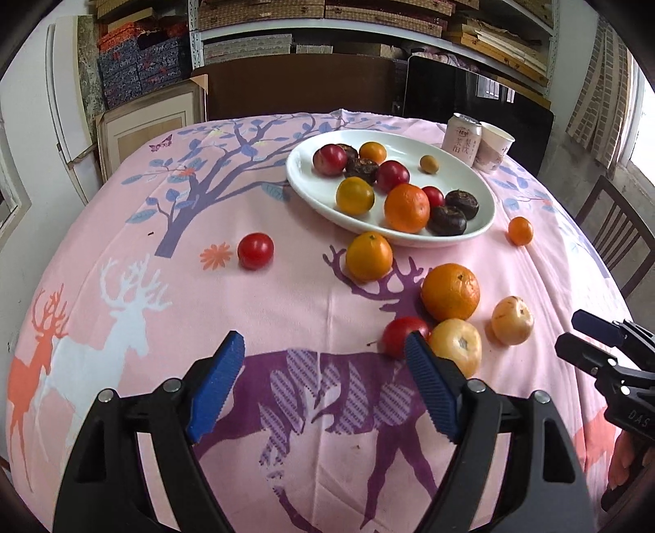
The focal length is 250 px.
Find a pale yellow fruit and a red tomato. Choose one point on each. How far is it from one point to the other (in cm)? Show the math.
Pale yellow fruit: at (459, 342), depth ≈ 13.9 cm
Red tomato: at (399, 334), depth ≈ 15.2 cm
Difference across the image ≈ 3.8 cm
Depth difference = 15.2 − 13.9 = 1.3 cm
Distance = √(difference across the image² + depth difference²) = √(3.8² + 1.3²) = 4.0 cm
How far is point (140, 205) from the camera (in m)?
0.27
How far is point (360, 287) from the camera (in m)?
0.20
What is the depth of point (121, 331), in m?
0.16
